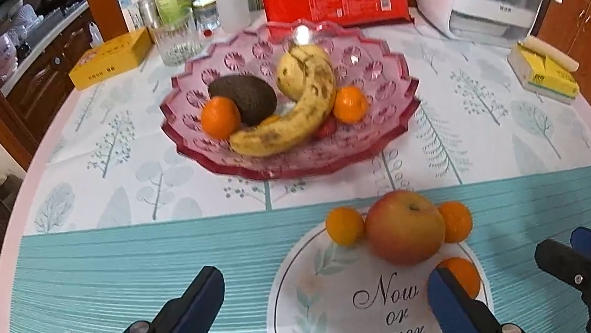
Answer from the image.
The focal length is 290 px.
Which vertical rule-of-thirds line is the apple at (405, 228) nearer to: left or right?
=> right
Which way, left or right, is the correct direction to pan the camera to centre the apple?
=> right
Would nudging the camera rightward bring the yellow box at (124, 52) closer to the middle of the view?
=> no
